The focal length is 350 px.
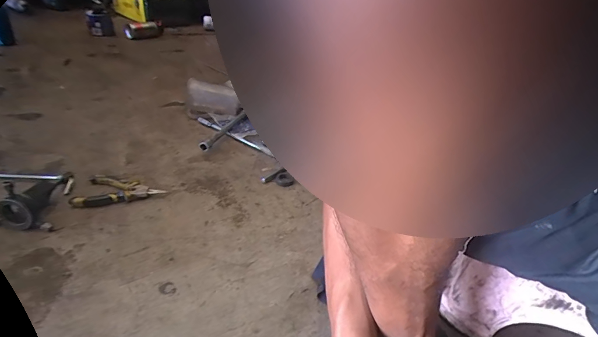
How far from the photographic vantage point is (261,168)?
2.541 feet

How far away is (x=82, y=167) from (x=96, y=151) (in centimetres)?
7.8

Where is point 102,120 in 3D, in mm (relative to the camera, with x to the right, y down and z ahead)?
(-539, -132, 951)

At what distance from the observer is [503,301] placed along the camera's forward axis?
42.7 cm

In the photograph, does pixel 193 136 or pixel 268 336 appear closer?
pixel 268 336

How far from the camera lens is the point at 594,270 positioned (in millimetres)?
286

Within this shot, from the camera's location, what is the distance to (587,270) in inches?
11.41

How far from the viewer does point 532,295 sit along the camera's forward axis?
15.78 inches

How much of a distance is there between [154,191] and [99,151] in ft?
0.850

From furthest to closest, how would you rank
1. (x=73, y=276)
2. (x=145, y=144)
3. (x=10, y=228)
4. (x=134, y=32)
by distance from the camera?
(x=134, y=32), (x=145, y=144), (x=10, y=228), (x=73, y=276)

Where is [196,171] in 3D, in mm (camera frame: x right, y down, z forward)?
(-222, 6, 750)

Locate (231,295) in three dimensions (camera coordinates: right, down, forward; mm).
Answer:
(-93, 177, 481)

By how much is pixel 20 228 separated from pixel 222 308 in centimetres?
36.9

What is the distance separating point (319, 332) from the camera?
1.475 feet

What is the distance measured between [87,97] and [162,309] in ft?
2.995

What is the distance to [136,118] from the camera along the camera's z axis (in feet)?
3.192

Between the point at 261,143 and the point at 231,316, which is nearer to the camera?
the point at 231,316

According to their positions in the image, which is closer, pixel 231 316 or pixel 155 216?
pixel 231 316

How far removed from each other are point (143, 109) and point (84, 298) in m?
0.701

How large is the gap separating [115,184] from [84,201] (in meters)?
0.066

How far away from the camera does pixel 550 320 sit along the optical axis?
1.293 feet

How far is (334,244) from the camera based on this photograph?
1.096ft

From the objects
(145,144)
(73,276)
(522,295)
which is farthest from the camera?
(145,144)
